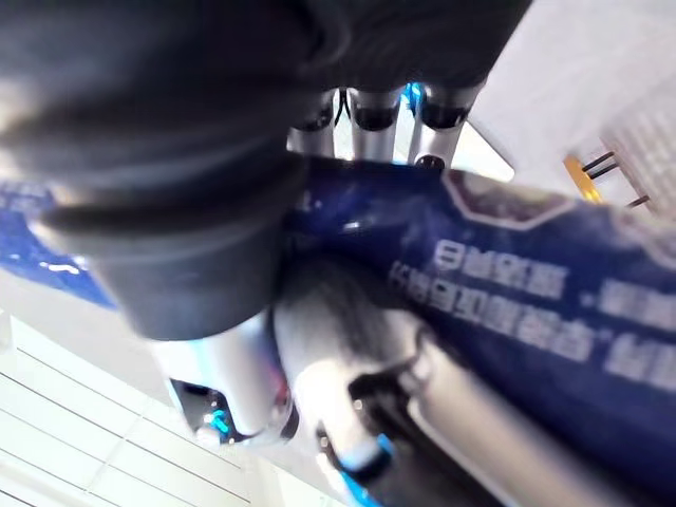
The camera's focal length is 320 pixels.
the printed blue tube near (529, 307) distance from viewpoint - 75 mm
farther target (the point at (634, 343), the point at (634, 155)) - The point at (634, 155)
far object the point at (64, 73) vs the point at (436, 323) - The point at (436, 323)
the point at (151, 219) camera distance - 55 mm
